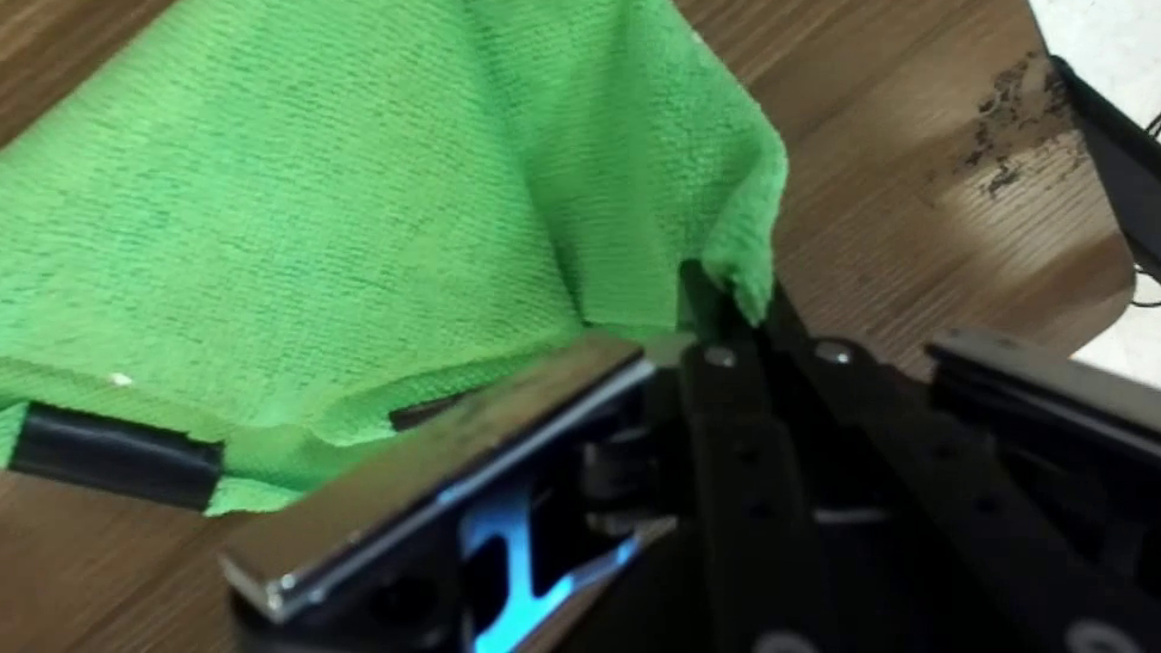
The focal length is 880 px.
The black strip at pixel (117, 455): how wide? Give it in cm. Digits only. Answer: 2.0
how far is the towel at pixel (302, 188) from the black strip at pixel (117, 455) in real life
Give it in cm. Digits only. Answer: 8.8
Please report the distance between the lens and the black strip at pixel (117, 455). Give it in cm. Digits only. Answer: 22.7
